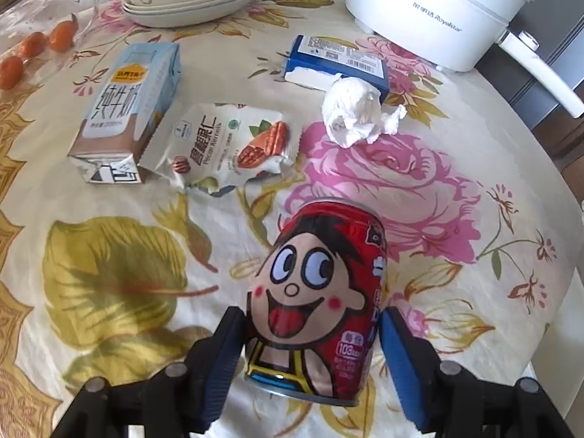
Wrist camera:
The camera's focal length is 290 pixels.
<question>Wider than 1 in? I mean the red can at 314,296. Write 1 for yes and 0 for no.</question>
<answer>1</answer>
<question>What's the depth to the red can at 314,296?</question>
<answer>4.1 in, roughly.</answer>
